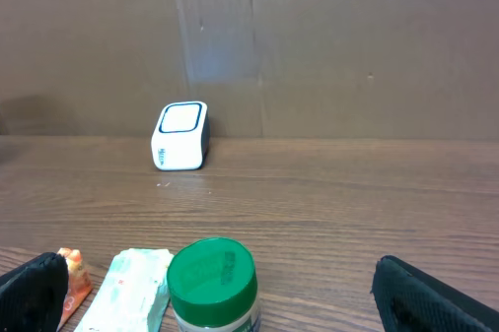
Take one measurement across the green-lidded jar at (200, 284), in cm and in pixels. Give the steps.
True size ≈ 6.2 cm
Edge pixels: (169, 284), (256, 284)
Size in pixels = 256 - 169 = 87 px
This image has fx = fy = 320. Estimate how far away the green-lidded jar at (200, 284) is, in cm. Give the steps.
Distance = focal length · true size / size in pixels = 320 · 6.2 / 87 = 22.8 cm
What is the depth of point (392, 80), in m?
0.528
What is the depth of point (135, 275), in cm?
31.3
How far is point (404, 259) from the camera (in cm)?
32.3
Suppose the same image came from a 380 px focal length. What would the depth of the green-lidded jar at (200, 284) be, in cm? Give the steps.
Distance = focal length · true size / size in pixels = 380 · 6.2 / 87 = 27.1 cm
